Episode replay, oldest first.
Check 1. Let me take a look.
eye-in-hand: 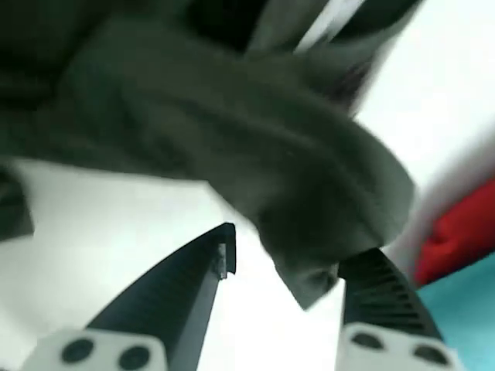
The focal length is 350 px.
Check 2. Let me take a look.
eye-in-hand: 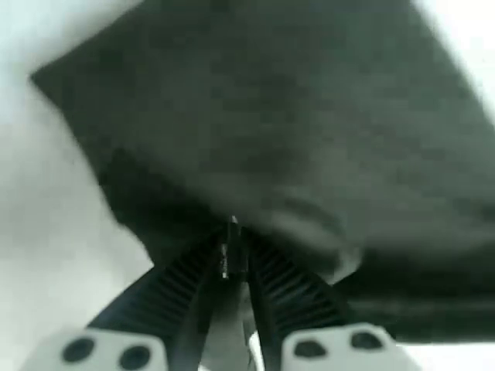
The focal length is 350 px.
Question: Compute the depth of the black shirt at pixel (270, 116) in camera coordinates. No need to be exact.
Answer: 0.14 m

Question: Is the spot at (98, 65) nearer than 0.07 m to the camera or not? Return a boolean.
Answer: false

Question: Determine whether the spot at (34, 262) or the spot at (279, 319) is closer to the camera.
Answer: the spot at (279, 319)

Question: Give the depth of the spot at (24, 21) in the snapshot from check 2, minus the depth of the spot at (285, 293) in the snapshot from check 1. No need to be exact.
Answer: -0.05 m

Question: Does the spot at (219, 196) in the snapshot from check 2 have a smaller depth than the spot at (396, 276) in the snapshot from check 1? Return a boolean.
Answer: false

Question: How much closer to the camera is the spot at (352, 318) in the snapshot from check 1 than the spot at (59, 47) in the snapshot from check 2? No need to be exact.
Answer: 0.05 m

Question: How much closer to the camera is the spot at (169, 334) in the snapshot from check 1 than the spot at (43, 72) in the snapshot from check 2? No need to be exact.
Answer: 0.05 m

